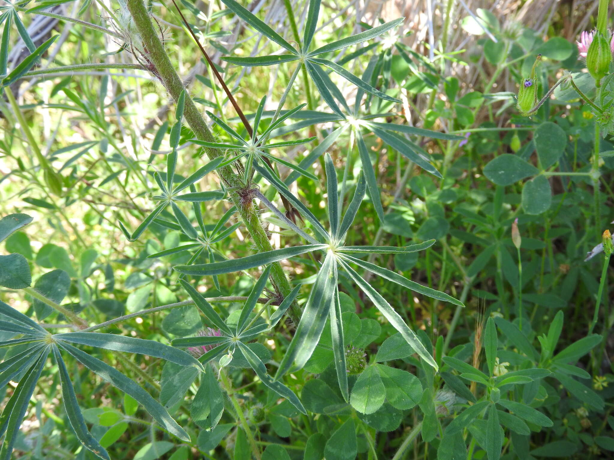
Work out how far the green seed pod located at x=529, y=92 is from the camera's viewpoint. Seen from the camera, the green seed pod located at x=529, y=92 lies at a depth of 0.176 m.
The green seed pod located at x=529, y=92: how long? The true length of the green seed pod located at x=529, y=92, not its pixel size, is 0.016 m.
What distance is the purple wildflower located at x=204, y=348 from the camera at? The picture puts the purple wildflower located at x=204, y=348 at a depth of 0.199 m.
